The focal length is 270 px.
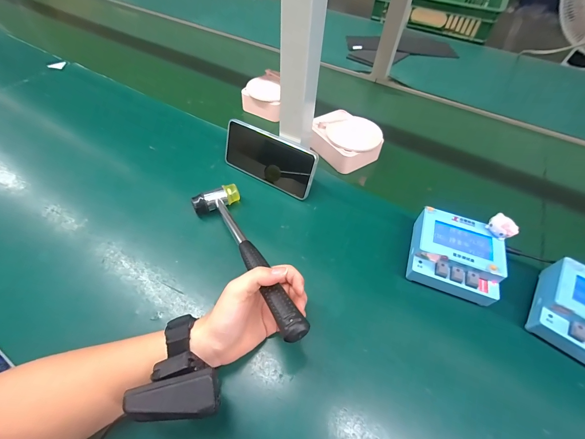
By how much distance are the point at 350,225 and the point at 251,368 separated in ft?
0.765

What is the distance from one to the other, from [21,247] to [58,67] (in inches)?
22.11

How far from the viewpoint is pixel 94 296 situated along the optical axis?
13.59 inches

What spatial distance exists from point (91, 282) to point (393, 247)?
41.0 cm

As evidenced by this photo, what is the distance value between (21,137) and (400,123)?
884mm

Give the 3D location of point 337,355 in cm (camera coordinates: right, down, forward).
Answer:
(5.0, 15.2, 30.6)

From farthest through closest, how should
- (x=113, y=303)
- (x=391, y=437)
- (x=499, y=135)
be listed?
1. (x=499, y=135)
2. (x=113, y=303)
3. (x=391, y=437)

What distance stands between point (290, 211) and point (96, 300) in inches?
11.07

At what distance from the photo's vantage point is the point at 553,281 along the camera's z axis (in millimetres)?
327

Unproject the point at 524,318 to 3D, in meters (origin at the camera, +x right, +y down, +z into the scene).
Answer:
(0.284, 0.121, 0.334)

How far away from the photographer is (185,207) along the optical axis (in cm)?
42.1

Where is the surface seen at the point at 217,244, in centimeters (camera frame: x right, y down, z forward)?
(-10.6, 3.5, 38.6)

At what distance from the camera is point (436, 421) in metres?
0.270

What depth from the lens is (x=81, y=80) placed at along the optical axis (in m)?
0.643

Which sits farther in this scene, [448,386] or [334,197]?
[334,197]

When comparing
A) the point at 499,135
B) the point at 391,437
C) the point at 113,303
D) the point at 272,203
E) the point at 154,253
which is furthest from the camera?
the point at 499,135

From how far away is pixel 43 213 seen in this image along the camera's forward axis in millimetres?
405

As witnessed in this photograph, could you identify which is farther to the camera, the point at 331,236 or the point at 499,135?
the point at 499,135

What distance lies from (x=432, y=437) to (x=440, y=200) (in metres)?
0.337

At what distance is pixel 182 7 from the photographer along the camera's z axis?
1.346m

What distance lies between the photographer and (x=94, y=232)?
1.286ft

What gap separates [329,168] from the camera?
50.3cm

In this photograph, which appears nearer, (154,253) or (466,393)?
(466,393)
